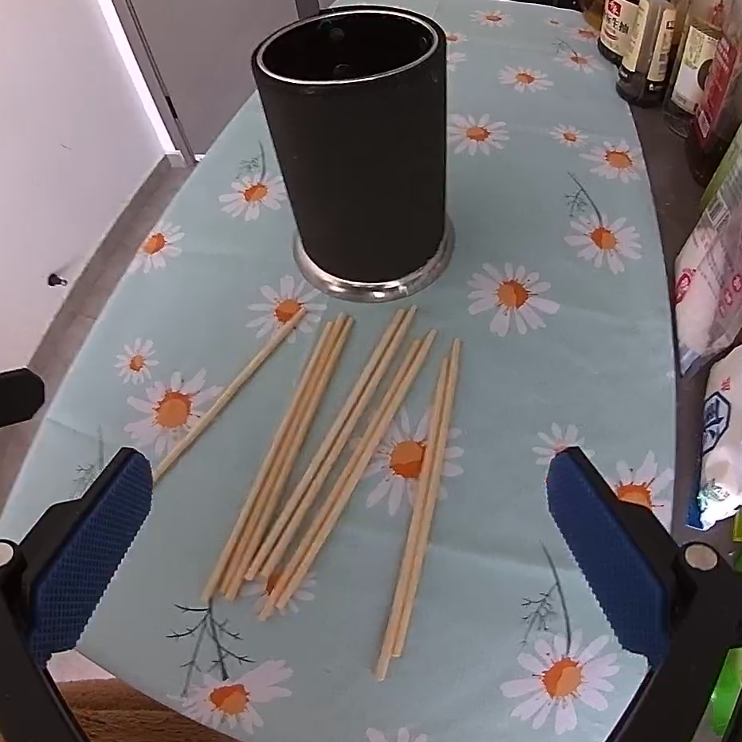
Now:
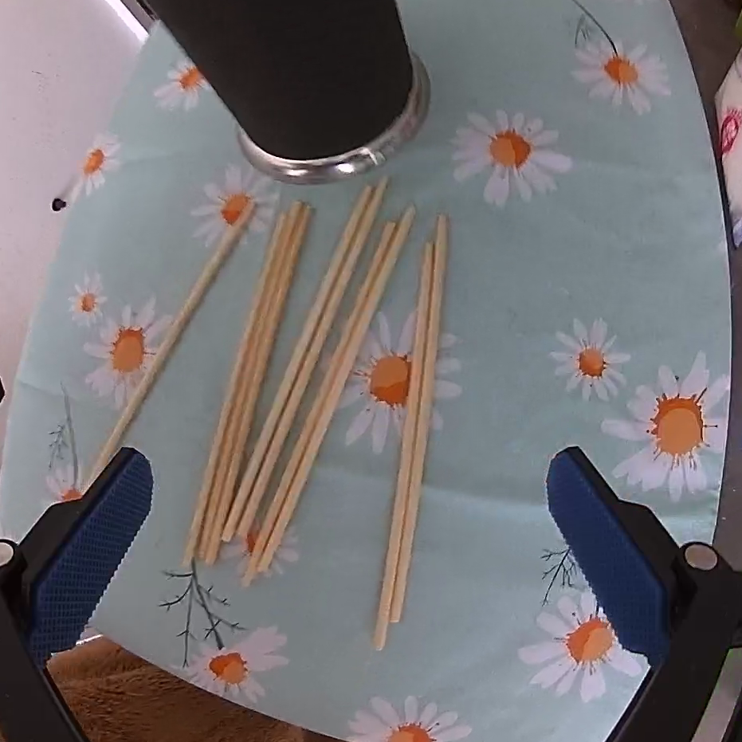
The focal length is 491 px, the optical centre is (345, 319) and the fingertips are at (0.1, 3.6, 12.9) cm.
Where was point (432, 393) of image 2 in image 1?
[440, 471]
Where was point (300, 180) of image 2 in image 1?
[344, 297]
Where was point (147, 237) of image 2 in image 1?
[203, 319]
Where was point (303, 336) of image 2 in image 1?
[338, 419]
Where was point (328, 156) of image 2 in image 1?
[372, 281]
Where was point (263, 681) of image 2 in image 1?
[263, 712]
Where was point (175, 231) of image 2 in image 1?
[230, 319]
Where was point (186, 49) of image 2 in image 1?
[289, 171]
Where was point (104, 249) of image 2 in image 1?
[157, 321]
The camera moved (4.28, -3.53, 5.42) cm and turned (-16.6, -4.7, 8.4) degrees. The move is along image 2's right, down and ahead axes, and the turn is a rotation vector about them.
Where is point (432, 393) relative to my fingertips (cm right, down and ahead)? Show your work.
Match in image 1: (440, 471)
Lens distortion: too large to triangulate
Depth by eye ≈ 21.6 cm
Right of the camera = (x - centre x) × depth / focal length = (432 - 345) × 21.6 / 491 = 3.8 cm
Down from the camera = (y - centre y) × depth / focal length = (393 - 319) × 21.6 / 491 = 3.3 cm
From the fingertips = (right, down, depth) - fingertips = (3.8, 3.3, 21.6) - (0.1, 3.6, 12.9) = (3.7, -0.3, 8.7) cm
Between the fingers? no
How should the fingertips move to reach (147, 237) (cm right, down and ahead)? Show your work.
Match in image 1: (203, 319)
Lens distortion: too large to triangulate
Depth by eye ≈ 28.6 cm
Right of the camera ≈ -12.4 cm
Down from the camera ≈ -5.1 cm
From the fingertips = (right, down, depth) - fingertips = (-12.4, -5.1, 28.6) - (0.1, 3.6, 12.9) = (-12.5, -8.7, 15.7) cm
Between the fingers? no
